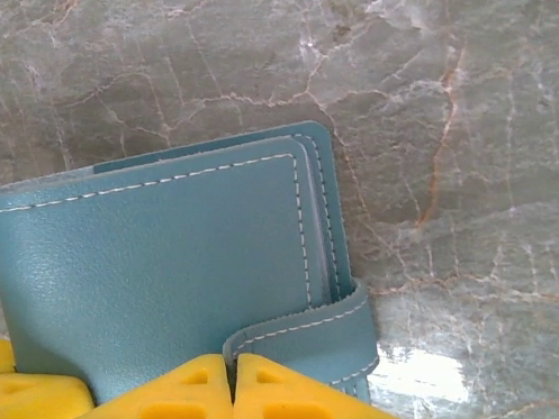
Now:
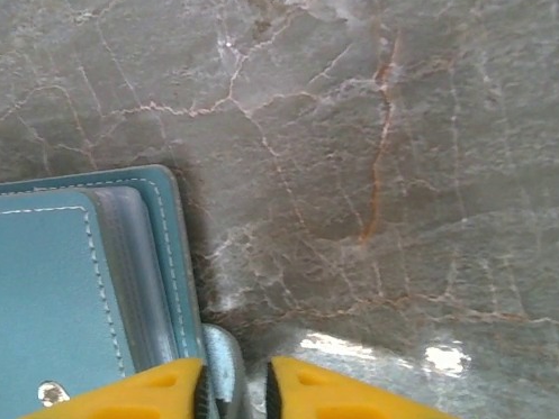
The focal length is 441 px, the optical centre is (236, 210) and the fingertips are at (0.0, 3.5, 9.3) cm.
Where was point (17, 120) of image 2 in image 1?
[98, 103]
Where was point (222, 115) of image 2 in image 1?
[298, 107]
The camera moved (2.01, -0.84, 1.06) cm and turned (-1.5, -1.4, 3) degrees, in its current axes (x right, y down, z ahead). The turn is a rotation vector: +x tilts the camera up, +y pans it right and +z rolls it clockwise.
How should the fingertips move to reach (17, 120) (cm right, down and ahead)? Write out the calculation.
Same point in image 1: (98, 103)
Lens distortion: small
Without the rotation = (98, 103) rotated by (1.5, 1.4, -3) degrees = (103, 99)
Shift in x = 103 - 17 = 86 px
Pixels from centre = 103 - 236 = -133 px
Depth = (focal length * move right - pixels from centre * move ahead) / shift = (441 * 2.01 - (-133) * 1.06) / 86 = (886.41 - (-140.98)) / 86 = 1027.39 / 86 = 11.9 cm
Right of the camera = (x - centre x) * depth / focal length = (17 - 236) * 11.9 / 441 = -5.9 cm
Down from the camera = (y - centre y) * depth / focal length = (120 - 210) * 11.9 / 441 = -2.4 cm
Offset = (right, down, depth) - fingertips = (-5.9, -2.4, 11.9) - (0.0, 3.5, 9.3) = (-5.9, -5.9, 2.6) cm
Between the fingers? no
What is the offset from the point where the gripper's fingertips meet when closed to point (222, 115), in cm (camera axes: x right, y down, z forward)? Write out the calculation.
Same point in image 1: (298, 107)
Lens distortion: small
Without the rotation = (298, 107) rotated by (1.5, 1.4, -3) degrees = (304, 91)
Shift in x = 304 - 222 = 82 px
Pixels from centre = 304 - 236 = 68 px
Depth = (focal length * move right - pixels from centre * move ahead) / shift = (441 * 2.01 - 68 * 1.06) / 82 = (886.41 - 72.08) / 82 = 814.33 / 82 = 9.9 cm
Right of the camera = (x - centre x) * depth / focal length = (222 - 236) * 9.9 / 441 = -0.3 cm
Down from the camera = (y - centre y) * depth / focal length = (115 - 210) * 9.9 / 441 = -2.1 cm
Offset = (right, down, depth) - fingertips = (-0.3, -2.1, 9.9) - (0.0, 3.5, 9.3) = (-0.3, -5.6, 0.6) cm
Between the fingers? no
